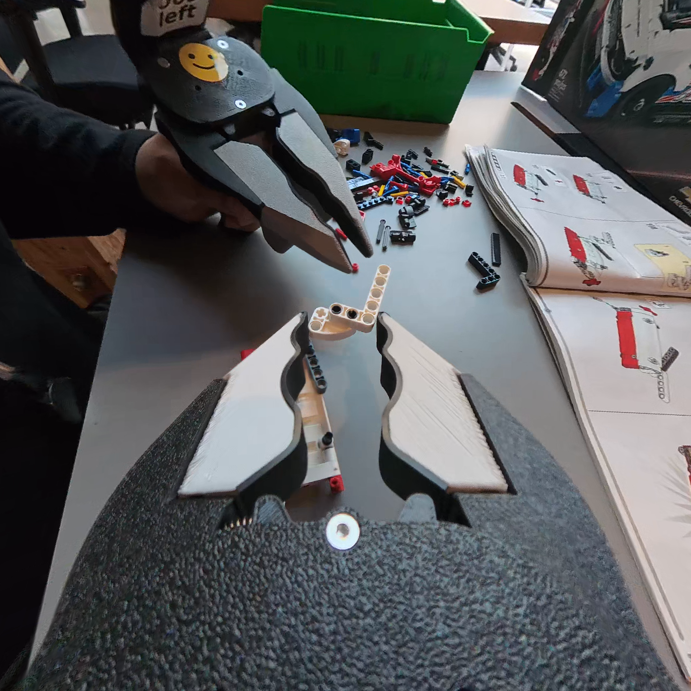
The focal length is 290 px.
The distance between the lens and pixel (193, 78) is 16.4 centimeters.
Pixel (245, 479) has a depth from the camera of 6.4 centimeters.
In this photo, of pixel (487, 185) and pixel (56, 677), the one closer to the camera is pixel (56, 677).
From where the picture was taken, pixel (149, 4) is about 13.9 centimeters away.
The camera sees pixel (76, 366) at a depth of 20.3 centimeters.
